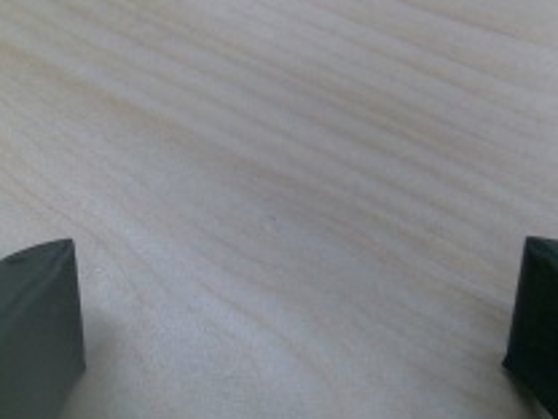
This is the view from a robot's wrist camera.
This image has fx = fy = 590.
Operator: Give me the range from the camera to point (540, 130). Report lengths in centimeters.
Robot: The range from the camera to point (540, 130) is 13.2 cm.
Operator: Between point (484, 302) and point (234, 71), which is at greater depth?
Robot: Comparing how far point (484, 302) and point (234, 71) are from the camera, the farther is point (234, 71).
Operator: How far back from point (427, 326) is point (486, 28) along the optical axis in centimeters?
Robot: Behind point (427, 326), at a greater camera distance, sits point (486, 28), by 4.2 cm.
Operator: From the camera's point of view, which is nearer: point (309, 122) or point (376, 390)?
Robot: From the camera's viewpoint, the closer of point (309, 122) and point (376, 390) is point (376, 390).
